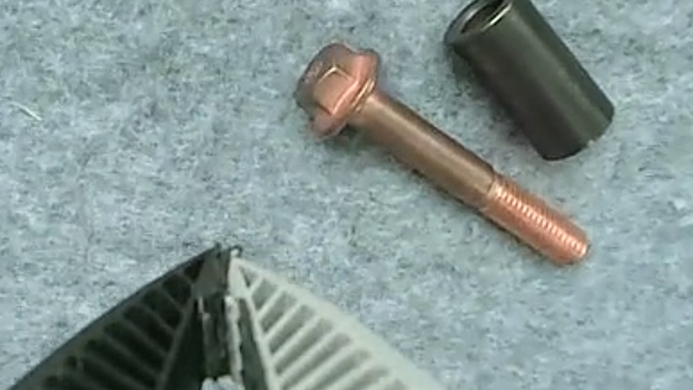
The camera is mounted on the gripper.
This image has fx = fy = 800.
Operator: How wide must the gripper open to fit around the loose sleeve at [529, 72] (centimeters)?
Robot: 1.7 centimeters
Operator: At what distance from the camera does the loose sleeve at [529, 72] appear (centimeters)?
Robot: 15.8 centimeters
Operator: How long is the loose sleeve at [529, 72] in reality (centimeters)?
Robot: 3.7 centimeters
